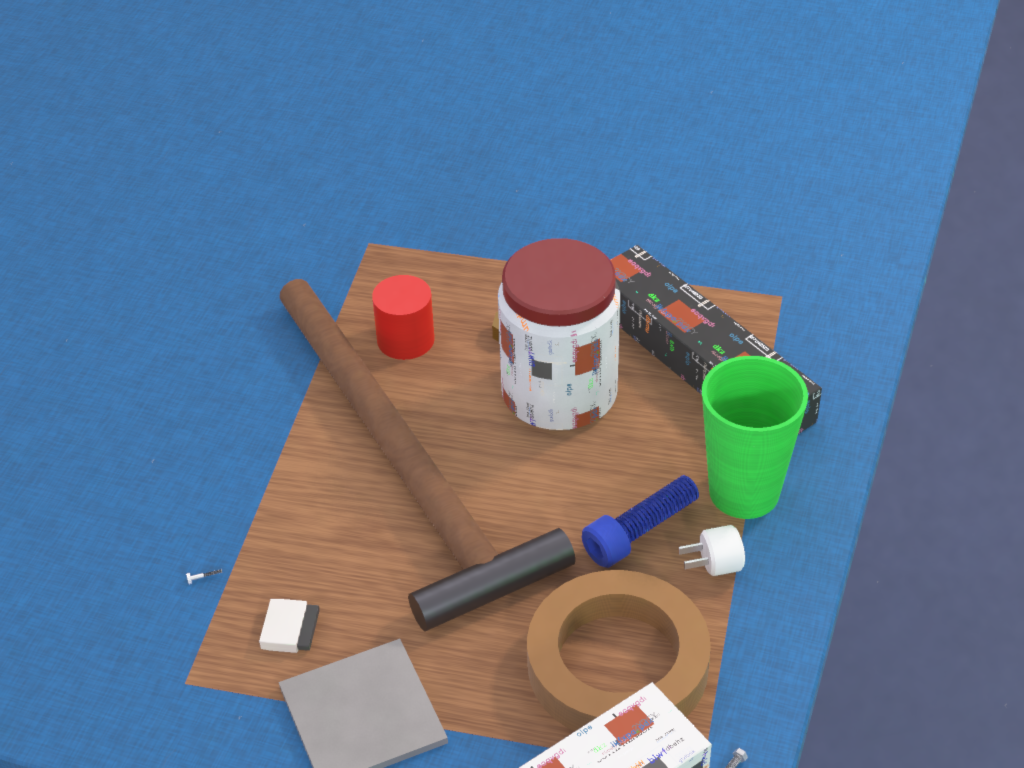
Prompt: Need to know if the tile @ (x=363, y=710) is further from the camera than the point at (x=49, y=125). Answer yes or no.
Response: No.

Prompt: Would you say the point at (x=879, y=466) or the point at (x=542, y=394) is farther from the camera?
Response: The point at (x=879, y=466).

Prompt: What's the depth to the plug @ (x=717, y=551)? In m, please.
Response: 1.16 m.

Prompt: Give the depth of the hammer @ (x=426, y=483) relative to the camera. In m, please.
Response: 1.21 m.

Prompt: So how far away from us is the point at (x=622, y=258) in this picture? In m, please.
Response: 1.35 m.

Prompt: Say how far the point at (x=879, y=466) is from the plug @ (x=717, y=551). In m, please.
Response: 1.06 m.

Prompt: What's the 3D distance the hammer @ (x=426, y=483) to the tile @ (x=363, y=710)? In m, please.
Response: 0.17 m.

